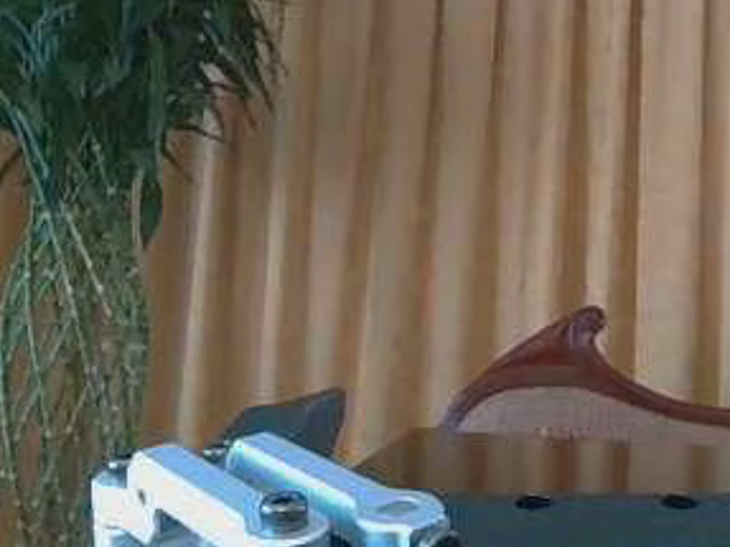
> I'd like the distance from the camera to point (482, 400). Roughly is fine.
199 cm.
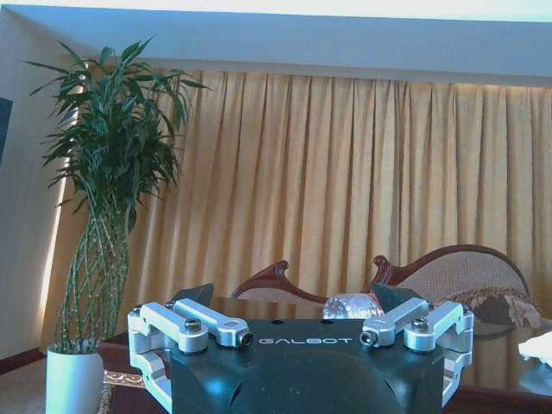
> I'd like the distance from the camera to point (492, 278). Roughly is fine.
180 cm.
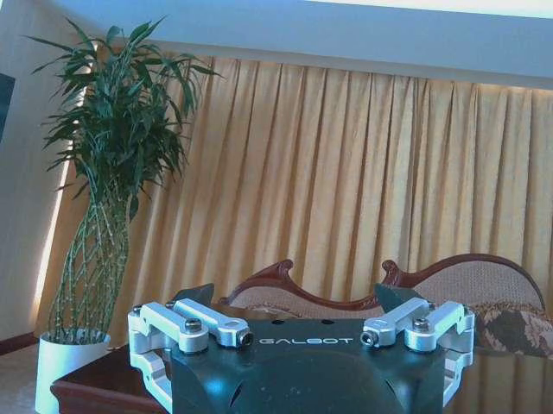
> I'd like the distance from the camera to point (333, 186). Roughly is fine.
242 cm.
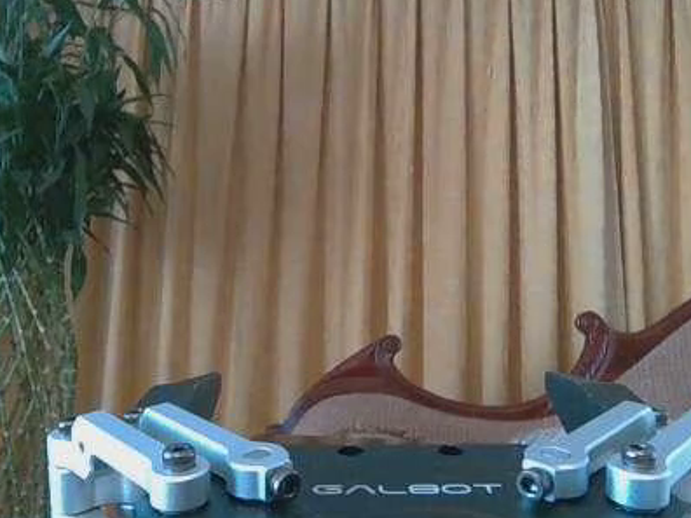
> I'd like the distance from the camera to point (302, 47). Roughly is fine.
258 cm.
